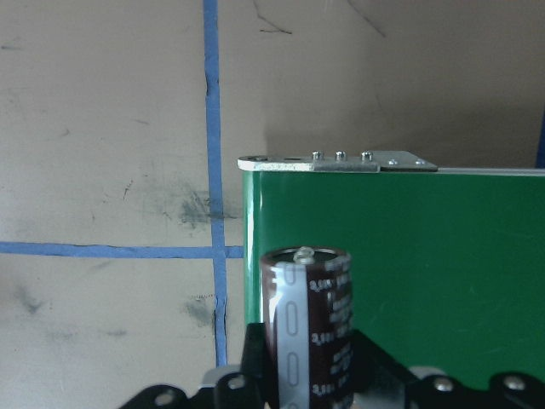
The spot at pixel (328,80) is at a depth of 28 centimeters.
The straight-line distance between the spot at pixel (387,291) and the spot at pixel (343,296) is 13 centimeters.
The distance between the lens and the spot at pixel (361,180) is 23 centimeters.
Ranking the spot at pixel (374,235) and the spot at pixel (343,296) by depth, the farther comes out as the spot at pixel (374,235).
